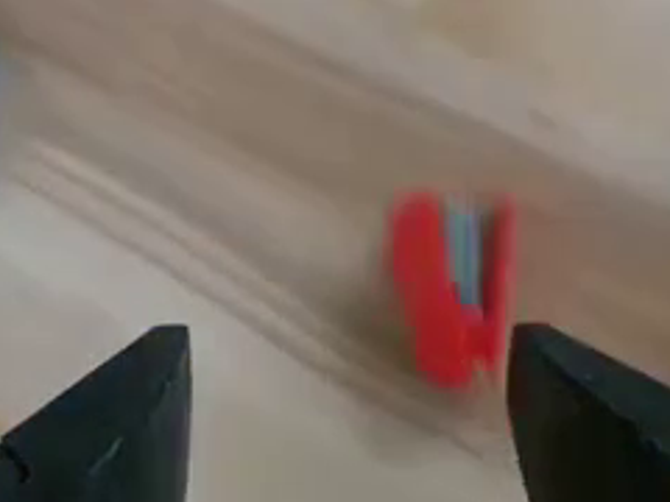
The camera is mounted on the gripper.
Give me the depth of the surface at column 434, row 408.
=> Approx. 20.4 cm
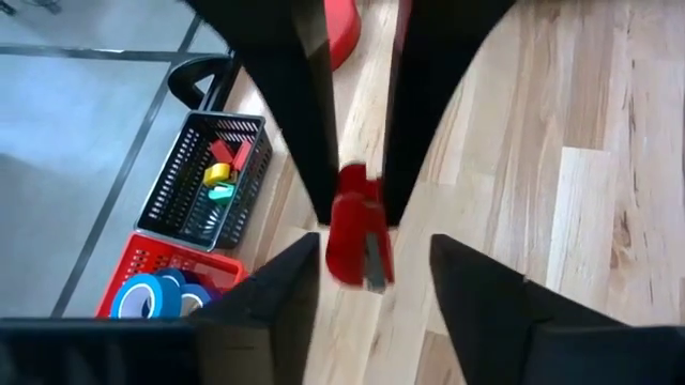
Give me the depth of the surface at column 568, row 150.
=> Approx. 32.2 cm
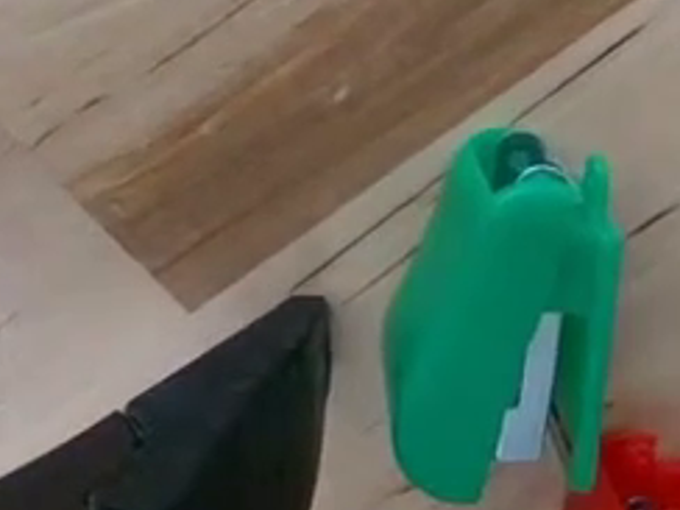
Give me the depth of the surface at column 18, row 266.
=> Approx. 10.0 cm
